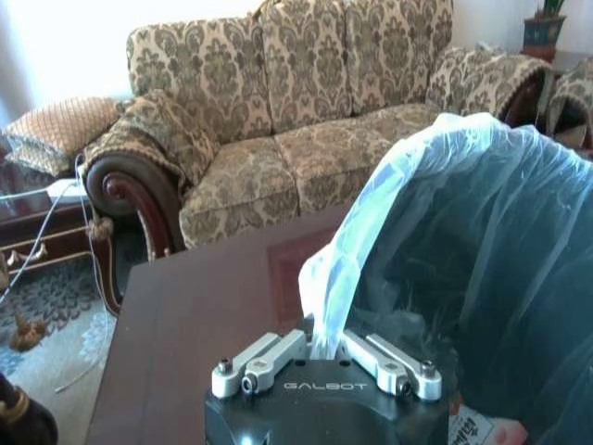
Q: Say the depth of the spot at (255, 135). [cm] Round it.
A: The spot at (255, 135) sits about 181 centimeters away.
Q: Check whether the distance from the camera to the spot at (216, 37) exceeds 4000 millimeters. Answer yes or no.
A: no
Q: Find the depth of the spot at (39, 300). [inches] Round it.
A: It's about 66 inches away.
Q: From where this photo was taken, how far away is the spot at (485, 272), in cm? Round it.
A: It's 29 centimeters away.
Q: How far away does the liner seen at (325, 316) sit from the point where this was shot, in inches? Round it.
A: Estimated at 7 inches.
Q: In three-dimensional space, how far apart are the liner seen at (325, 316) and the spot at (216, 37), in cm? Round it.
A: Best guess: 176 centimeters.
